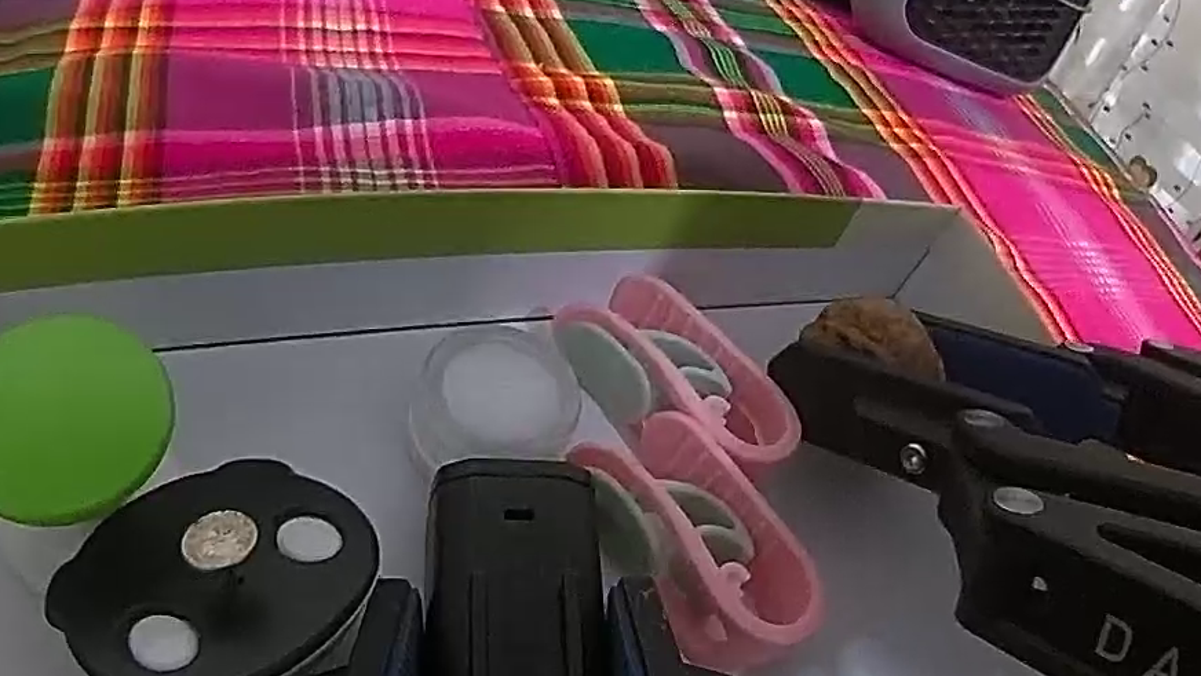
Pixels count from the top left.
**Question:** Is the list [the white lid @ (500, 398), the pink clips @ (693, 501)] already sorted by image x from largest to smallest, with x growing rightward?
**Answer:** No

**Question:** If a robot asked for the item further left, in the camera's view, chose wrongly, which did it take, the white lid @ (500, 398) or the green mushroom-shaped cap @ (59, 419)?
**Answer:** The white lid

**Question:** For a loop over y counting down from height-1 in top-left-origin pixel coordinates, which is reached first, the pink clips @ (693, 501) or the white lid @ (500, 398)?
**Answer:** The pink clips

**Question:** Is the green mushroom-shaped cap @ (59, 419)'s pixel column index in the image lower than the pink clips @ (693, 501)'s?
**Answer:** Yes

